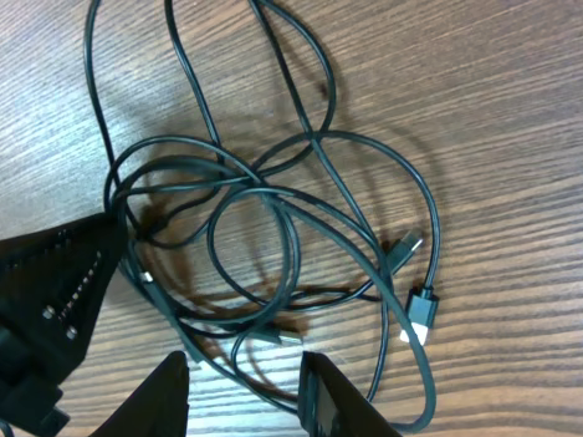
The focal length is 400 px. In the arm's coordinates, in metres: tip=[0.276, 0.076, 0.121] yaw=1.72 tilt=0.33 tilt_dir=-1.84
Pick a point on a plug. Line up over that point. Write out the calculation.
Plug: at (423, 303)
Where the gripper would land: (319, 231)
Error right in the picture ≈ 0.053 m
Error up in the picture ≈ -0.035 m
Picture right, in the arm's axes = (cos(yaw), sin(yaw)) = (cos(1.72), sin(1.72)) = (-0.149, 0.989)
Picture up, in the arm's axes = (-sin(yaw), cos(yaw)) = (-0.989, -0.149)
Move = error right * picture right + error up * picture up = 0.053 * (-0.149, 0.989) + (-0.035) * (-0.989, -0.149) = (0.027, 0.058) m
New position = tip + move = (0.276, 0.076) + (0.027, 0.058) = (0.303, 0.134) m
Length of the move = sqrt(0.027^2 + 0.058^2) = 0.064 m
Lined up before the move (within 0.02 m)? 0.064 >= 0.02, so no
